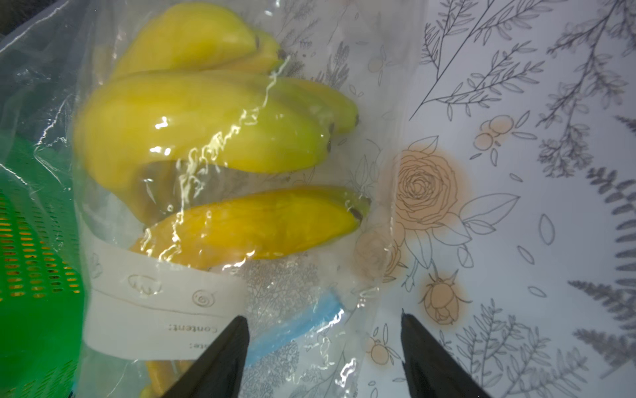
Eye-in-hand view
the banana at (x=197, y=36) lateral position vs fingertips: 6.3 cm left
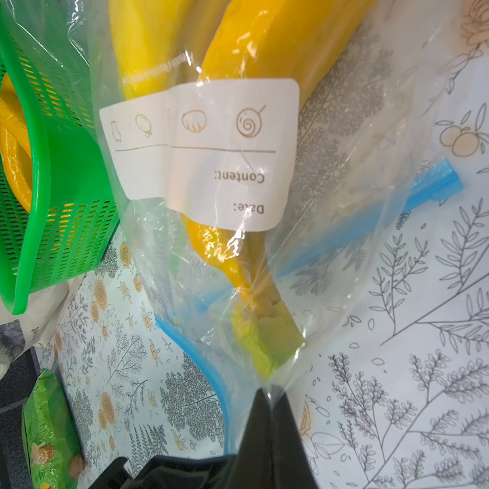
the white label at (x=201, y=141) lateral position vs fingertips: 2.6 cm left
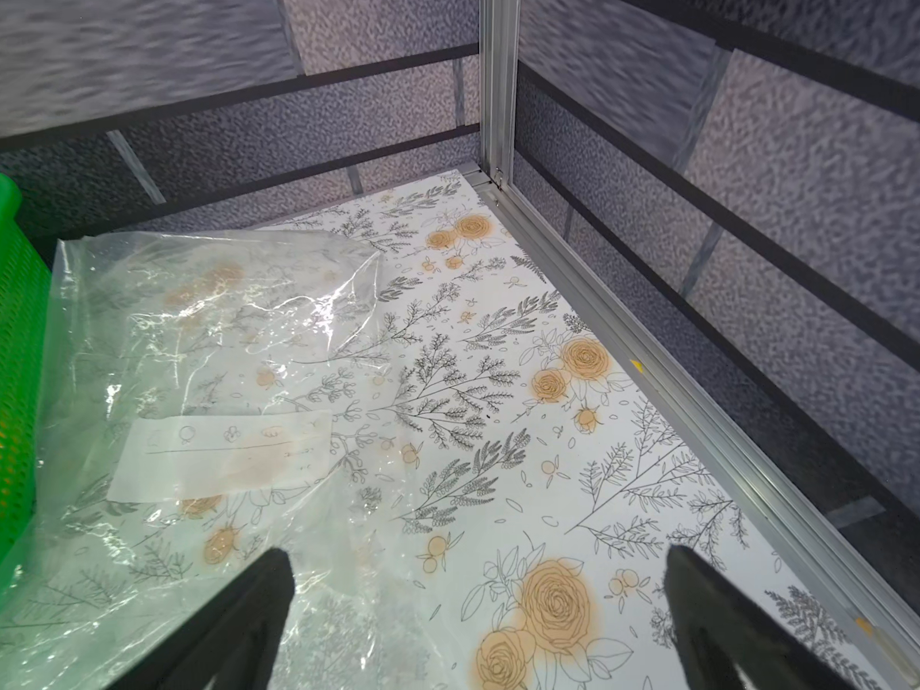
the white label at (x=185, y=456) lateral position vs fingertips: 21.2 cm left
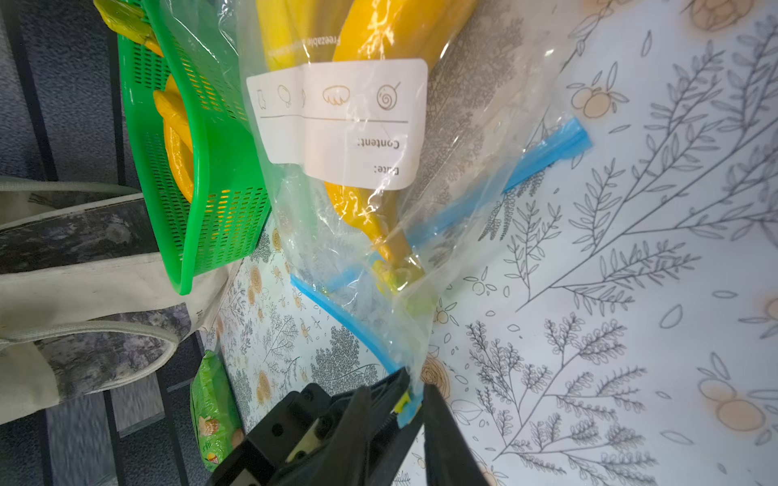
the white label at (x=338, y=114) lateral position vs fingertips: 2.7 cm left
